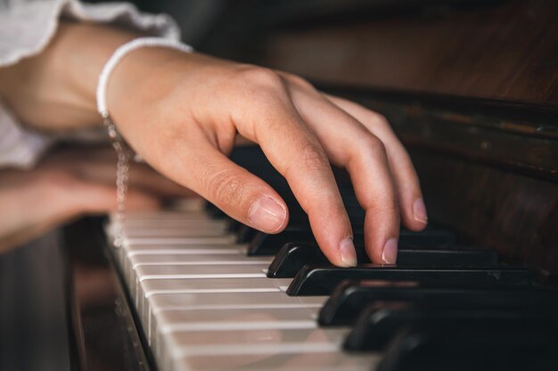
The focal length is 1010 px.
Compare the depth of the white piano key at pixel (x=224, y=302) and pixel (x=57, y=60); which is closer to the camera?

The white piano key at pixel (x=224, y=302)

Compare the depth of pixel (x=426, y=175) and the piano key at pixel (x=422, y=275); which is closer to the camera?

The piano key at pixel (x=422, y=275)

distance from camera to pixel (x=407, y=92)?

Approximately 466mm

